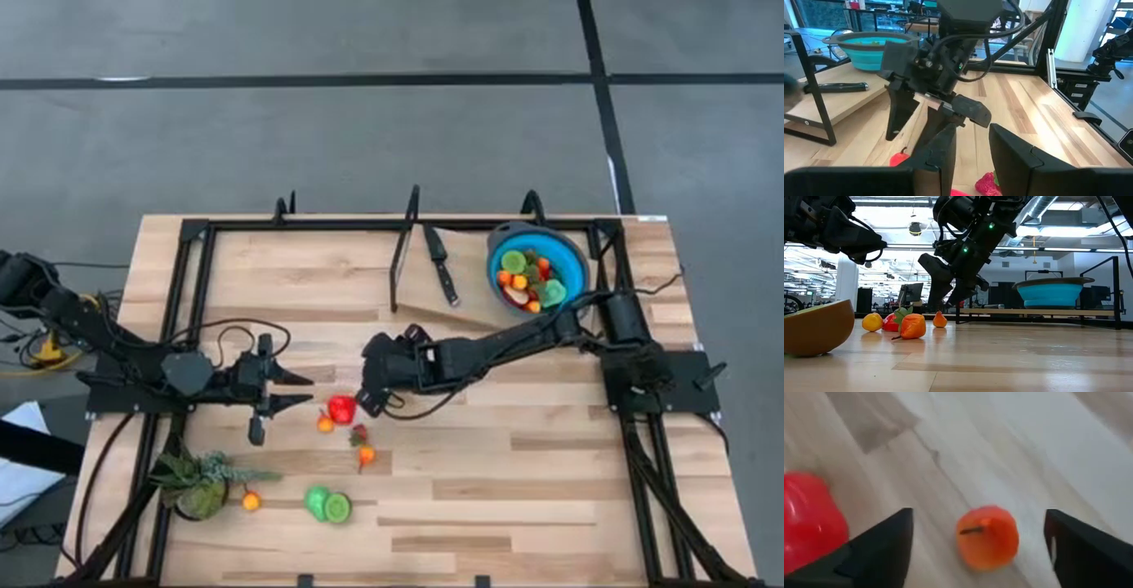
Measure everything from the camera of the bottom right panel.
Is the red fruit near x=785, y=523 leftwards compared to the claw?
Yes
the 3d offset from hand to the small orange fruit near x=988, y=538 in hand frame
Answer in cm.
Right by 0.6 centimetres, down by 2.1 centimetres and forward by 1.9 centimetres
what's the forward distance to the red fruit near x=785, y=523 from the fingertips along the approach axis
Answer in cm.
2.0 centimetres
